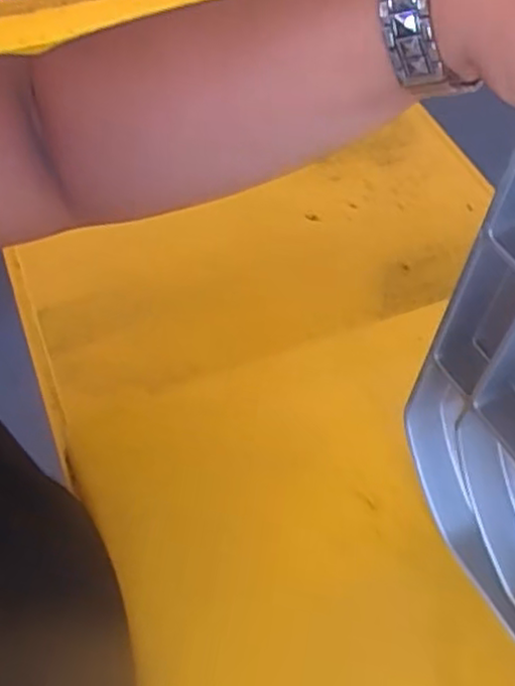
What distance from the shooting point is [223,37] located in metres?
0.292

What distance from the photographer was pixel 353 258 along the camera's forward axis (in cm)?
70.5

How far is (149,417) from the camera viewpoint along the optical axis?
544 mm

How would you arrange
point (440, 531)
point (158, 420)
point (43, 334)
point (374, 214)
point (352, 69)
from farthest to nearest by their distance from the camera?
point (374, 214) > point (43, 334) > point (158, 420) > point (440, 531) > point (352, 69)

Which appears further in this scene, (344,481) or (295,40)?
(344,481)

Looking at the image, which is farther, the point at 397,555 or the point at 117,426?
the point at 117,426

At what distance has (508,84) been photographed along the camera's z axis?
23.2 centimetres

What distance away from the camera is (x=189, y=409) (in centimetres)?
53.8

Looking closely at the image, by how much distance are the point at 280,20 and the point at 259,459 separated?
322 millimetres

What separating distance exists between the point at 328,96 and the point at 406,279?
41.9cm

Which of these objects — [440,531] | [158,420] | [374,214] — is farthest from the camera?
[374,214]

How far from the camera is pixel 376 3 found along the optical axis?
24.8 cm

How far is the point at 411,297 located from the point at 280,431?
0.224 metres

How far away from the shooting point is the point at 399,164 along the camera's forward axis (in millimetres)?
765

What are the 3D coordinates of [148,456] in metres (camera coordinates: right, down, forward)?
(-0.082, 0.086, 0.524)

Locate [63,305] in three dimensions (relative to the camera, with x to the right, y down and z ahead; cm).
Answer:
(-18.2, -3.5, 64.2)

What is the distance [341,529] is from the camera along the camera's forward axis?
50.1cm

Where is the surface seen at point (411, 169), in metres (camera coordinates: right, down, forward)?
(0.169, -0.190, 0.762)

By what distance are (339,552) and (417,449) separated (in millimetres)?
94

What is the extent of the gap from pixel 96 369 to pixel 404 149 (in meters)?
0.423

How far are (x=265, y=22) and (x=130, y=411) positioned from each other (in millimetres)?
351

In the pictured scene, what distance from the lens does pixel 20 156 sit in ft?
1.169

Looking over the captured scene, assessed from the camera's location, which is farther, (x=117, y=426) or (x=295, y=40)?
(x=117, y=426)
